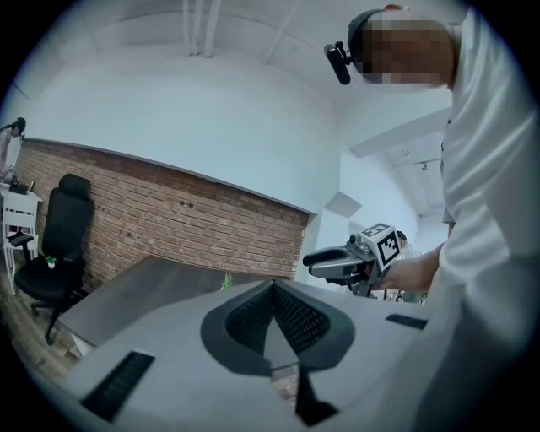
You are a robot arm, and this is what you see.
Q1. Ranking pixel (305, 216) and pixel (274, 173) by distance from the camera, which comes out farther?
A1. Comparing pixel (305, 216) with pixel (274, 173), the object at greater depth is pixel (305, 216).

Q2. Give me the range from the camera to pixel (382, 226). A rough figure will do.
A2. The camera depth at pixel (382, 226) is 23 centimeters.

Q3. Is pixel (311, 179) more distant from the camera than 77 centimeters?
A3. Yes

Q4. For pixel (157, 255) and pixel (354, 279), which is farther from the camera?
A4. For pixel (157, 255) versus pixel (354, 279), the deeper object is pixel (157, 255).

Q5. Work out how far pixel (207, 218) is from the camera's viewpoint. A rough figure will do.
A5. The estimated depth of pixel (207, 218) from the camera is 94 centimeters.

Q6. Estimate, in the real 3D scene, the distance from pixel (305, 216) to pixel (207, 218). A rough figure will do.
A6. Pixel (305, 216) and pixel (207, 218) are 93 centimeters apart.

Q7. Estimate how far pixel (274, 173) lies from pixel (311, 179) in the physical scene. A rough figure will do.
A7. Pixel (311, 179) and pixel (274, 173) are 38 centimeters apart.

